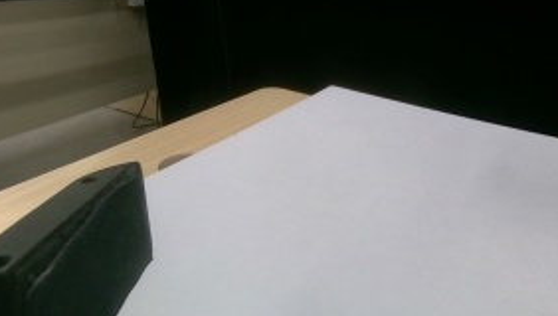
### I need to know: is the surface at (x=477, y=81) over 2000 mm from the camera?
No.

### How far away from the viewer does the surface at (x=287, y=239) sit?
Roughly 283 mm.

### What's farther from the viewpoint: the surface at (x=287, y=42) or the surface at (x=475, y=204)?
The surface at (x=287, y=42).

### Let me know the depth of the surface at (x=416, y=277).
Roughly 254 mm.

